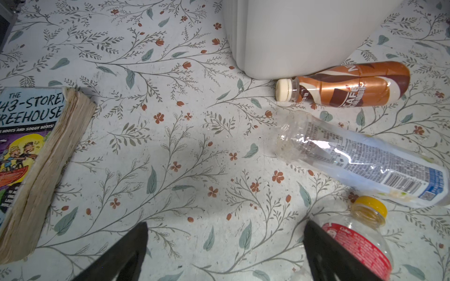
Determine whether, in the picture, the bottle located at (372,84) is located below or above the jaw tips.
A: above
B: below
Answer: A
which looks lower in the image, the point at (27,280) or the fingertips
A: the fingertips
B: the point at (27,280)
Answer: B
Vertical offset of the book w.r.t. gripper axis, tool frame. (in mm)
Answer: 20mm up
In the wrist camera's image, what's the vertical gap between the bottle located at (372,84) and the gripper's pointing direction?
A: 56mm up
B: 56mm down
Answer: A
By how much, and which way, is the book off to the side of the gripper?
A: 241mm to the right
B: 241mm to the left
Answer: B
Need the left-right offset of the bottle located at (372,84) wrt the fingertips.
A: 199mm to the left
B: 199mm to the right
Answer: B
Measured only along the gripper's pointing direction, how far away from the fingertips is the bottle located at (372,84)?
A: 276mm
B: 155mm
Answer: B
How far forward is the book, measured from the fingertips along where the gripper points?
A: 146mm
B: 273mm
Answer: A
